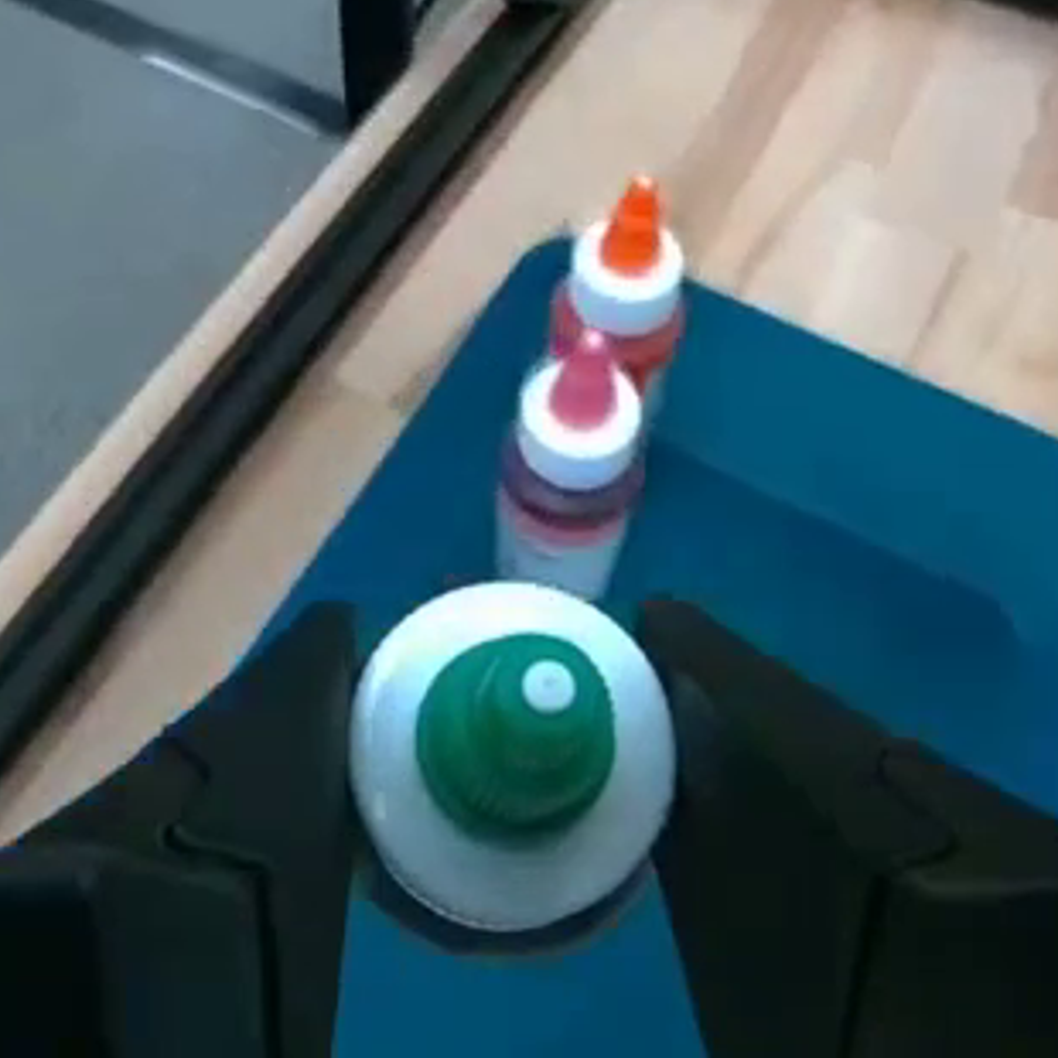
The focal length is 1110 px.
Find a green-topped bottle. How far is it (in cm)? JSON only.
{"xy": [510, 749], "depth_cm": 7.8}
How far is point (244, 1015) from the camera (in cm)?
6.0
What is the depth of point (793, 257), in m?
0.40
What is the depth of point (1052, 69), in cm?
44.1
